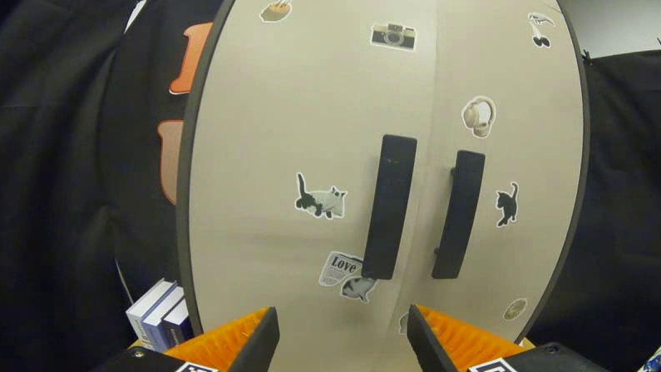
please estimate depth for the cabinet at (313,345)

About 267 millimetres

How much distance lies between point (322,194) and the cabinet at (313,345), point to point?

About 212 millimetres

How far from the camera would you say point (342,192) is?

About 242 millimetres

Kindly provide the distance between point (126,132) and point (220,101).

About 766 millimetres

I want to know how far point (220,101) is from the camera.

About 233 millimetres

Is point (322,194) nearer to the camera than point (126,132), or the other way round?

Point (322,194)

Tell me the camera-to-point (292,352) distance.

About 270 millimetres

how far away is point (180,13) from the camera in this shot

About 695 millimetres

